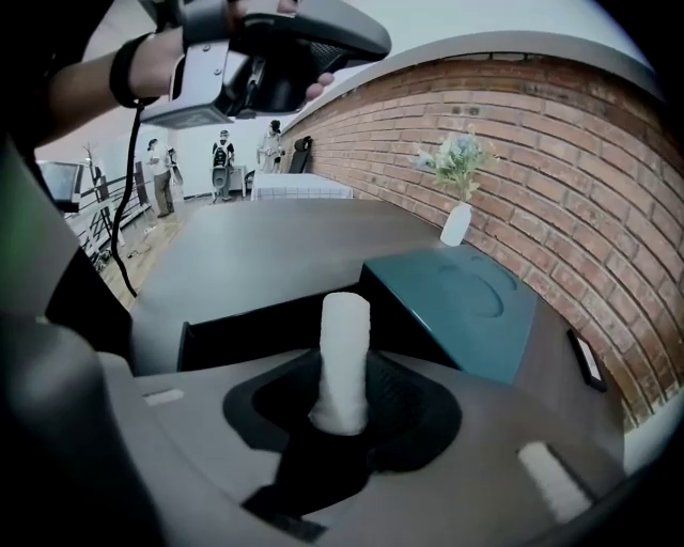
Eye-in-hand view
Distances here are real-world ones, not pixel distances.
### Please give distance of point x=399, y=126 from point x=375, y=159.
8.4 inches

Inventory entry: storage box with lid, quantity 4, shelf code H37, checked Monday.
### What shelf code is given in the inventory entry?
The shelf code is H37.

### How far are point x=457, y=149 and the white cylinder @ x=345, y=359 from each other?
18.1 inches

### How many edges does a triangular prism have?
Nine

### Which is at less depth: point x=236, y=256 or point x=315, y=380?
Point x=315, y=380

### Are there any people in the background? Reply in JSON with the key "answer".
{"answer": "yes"}

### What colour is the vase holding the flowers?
White

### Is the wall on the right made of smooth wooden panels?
No, it's brick.

